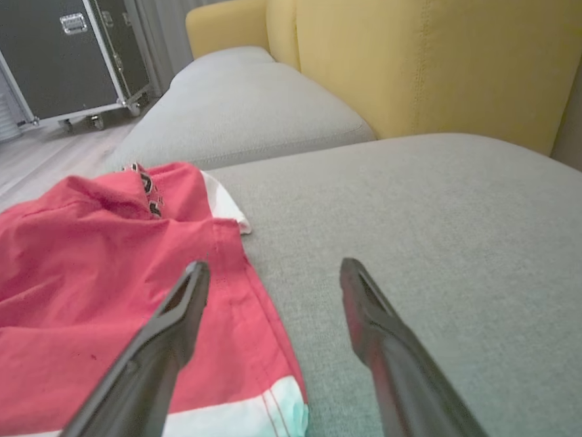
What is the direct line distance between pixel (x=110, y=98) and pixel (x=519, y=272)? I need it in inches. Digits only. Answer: 106.5
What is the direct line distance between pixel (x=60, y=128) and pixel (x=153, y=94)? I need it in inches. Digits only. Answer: 37.5
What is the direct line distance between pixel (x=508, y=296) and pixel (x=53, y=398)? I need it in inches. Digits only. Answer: 10.0
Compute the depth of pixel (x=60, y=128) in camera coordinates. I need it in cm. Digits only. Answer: 269.7
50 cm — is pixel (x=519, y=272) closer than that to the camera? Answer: yes
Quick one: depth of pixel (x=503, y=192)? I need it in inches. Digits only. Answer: 11.5
